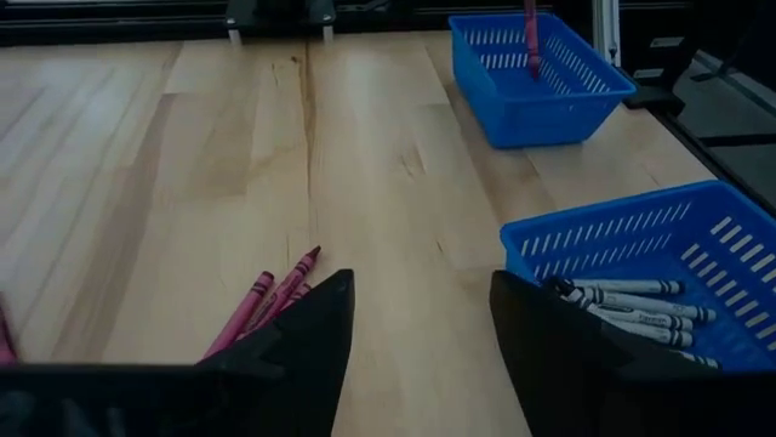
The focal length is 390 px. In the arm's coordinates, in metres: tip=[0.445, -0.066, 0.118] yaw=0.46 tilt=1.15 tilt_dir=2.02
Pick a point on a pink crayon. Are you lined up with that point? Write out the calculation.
Pink crayon: pixel (273, 302)
Where the gripper would land if lowered vertically: (407, 432)
Gap right in the image ≈ -0.076 m
Gap up in the image ≈ 0.065 m
Image right, in the arm's axes = (cos(yaw), sin(yaw)) = (cos(0.46), sin(0.46)) = (0.896, 0.444)
Image up, in the arm's axes = (-sin(yaw), cos(yaw)) = (-0.444, 0.896)
Move = gap right × image right + gap up × image up = -0.076 × (0.896, 0.444) + 0.065 × (-0.444, 0.896) = (-0.097, 0.024) m
New position = tip + move = (0.445, -0.066) + (-0.097, 0.024) = (0.348, -0.042) m
Length of the move = √((-0.097)² + 0.024²) = 0.100 m
Lined up (within 0.02 m)? 0.100 ≥ 0.02, so no
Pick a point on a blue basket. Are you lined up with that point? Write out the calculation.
Blue basket: pixel (551, 111)
Where the gripper would land if lowered vertically: (407, 432)
Gap right in the image ≈ 0.116 m
Gap up in the image ≈ 0.211 m
Image right, in the arm's axes = (cos(yaw), sin(yaw)) = (cos(0.46), sin(0.46)) = (0.896, 0.444)
Image up, in the arm's axes = (-sin(yaw), cos(yaw)) = (-0.444, 0.896)
Move = gap right × image right + gap up × image up = 0.116 × (0.896, 0.444) + 0.211 × (-0.444, 0.896) = (0.010, 0.241) m
New position = tip + move = (0.445, -0.066) + (0.010, 0.241) = (0.455, 0.175) m
Length of the move = √(0.010² + 0.241²) = 0.241 m
Lined up (within 0.02 m)? 0.241 ≥ 0.02, so no
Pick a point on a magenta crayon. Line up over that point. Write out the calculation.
Magenta crayon: pixel (235, 325)
Where the gripper would land if lowered vertically: (407, 432)
Gap right in the image ≈ -0.094 m
Gap up in the image ≈ 0.050 m
Image right, in the arm's axes = (cos(yaw), sin(yaw)) = (cos(0.46), sin(0.46)) = (0.896, 0.444)
Image up, in the arm's axes = (-sin(yaw), cos(yaw)) = (-0.444, 0.896)
Move = gap right × image right + gap up × image up = -0.094 × (0.896, 0.444) + 0.050 × (-0.444, 0.896) = (-0.106, 0.003) m
New position = tip + move = (0.445, -0.066) + (-0.106, 0.003) = (0.339, -0.063) m
Length of the move = √((-0.106)² + 0.003²) = 0.106 m
Lined up before moving (within 0.02 m)? 0.106 ≥ 0.02, so no
